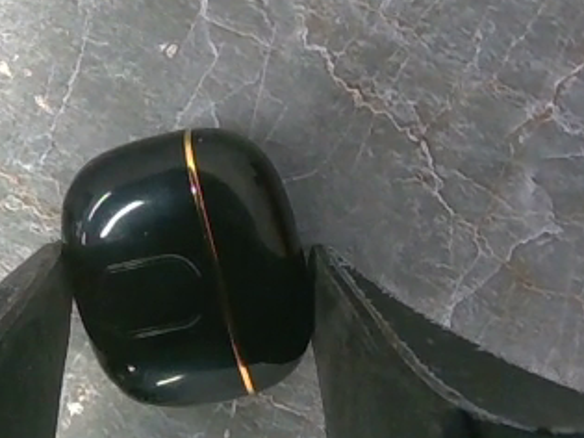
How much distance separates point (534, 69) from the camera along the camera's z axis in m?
0.149

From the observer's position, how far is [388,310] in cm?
11.0

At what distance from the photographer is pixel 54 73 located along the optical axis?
5.64 inches

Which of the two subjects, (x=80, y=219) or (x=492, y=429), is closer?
(x=492, y=429)

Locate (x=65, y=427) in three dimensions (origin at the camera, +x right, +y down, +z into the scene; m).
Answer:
(-0.051, 0.047, 0.162)

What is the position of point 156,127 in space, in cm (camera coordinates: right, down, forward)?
(-2.8, -1.9, 14.7)

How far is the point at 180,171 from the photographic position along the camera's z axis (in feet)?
0.427

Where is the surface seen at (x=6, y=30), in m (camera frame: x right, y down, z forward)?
(-0.059, -0.039, 0.141)

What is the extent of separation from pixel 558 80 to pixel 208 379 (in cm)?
9.0

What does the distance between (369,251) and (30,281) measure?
7.0cm

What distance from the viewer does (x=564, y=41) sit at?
14.8 cm

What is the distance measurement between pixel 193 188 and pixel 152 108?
2.6 cm

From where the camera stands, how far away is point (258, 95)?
147 millimetres

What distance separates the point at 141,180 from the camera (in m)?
0.130

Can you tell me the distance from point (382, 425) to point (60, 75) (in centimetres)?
9.4

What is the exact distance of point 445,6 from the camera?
145 mm

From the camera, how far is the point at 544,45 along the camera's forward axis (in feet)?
0.484

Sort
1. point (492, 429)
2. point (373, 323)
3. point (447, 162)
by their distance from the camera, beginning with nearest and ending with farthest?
point (492, 429) < point (373, 323) < point (447, 162)

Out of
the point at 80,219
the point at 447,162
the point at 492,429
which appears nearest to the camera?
the point at 492,429

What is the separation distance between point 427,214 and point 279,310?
39 millimetres

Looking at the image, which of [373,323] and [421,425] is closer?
[421,425]

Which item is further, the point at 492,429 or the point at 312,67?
the point at 312,67

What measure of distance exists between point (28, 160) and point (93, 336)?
4.0 centimetres
